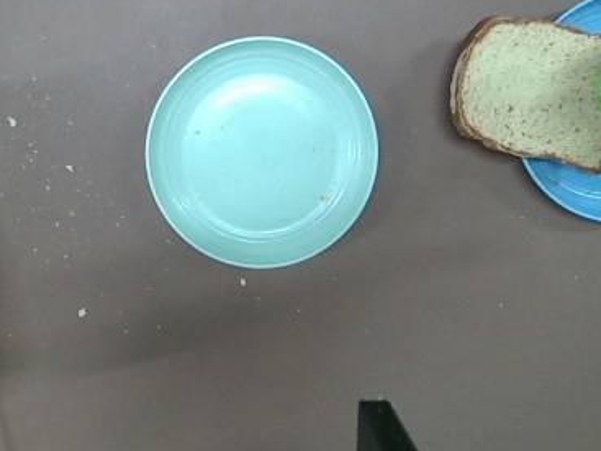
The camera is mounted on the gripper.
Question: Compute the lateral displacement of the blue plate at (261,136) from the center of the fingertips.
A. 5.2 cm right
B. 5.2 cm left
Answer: A

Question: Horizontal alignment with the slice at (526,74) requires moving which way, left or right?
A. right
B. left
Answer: A

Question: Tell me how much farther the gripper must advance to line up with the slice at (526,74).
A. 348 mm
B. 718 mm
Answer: A

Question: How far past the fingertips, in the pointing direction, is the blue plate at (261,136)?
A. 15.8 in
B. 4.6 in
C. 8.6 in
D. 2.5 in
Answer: A

